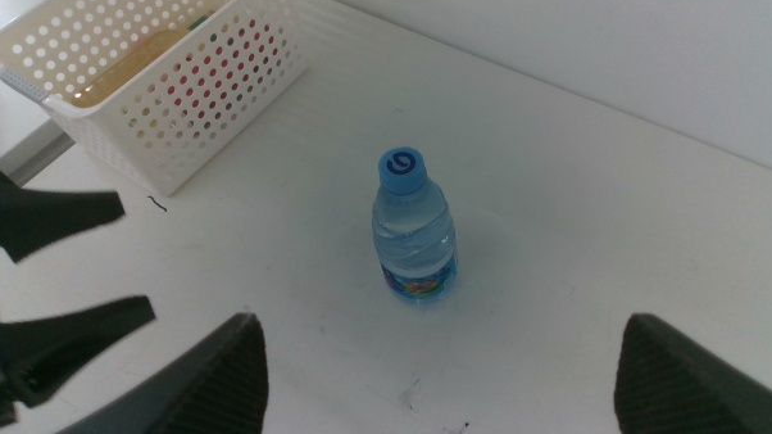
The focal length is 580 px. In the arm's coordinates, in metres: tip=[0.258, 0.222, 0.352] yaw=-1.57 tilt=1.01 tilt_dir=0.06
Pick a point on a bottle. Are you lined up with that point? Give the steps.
Bottle: pixel (414, 229)
Where the gripper would land if lowered straight down: below the image
Error right in the image ≈ -0.025 m
Error up in the image ≈ 0.188 m
Image right, in the arm's axes = (cos(yaw), sin(yaw)) = (cos(-1.57), sin(-1.57)) = (0.001, -1.000)
Image up, in the arm's axes = (-sin(yaw), cos(yaw)) = (1.000, 0.001)
Move = error right × image right + error up × image up = -0.025 × (0.001, -1.000) + 0.188 × (1.000, 0.001) = (0.188, 0.025) m
Target = tip + move = (0.258, 0.222) + (0.188, 0.025) = (0.446, 0.247) m
Length of the move = √(0.188² + 0.025²) = 0.190 m
Lined up (within 0.02 m)? 0.190 ≥ 0.02, so no
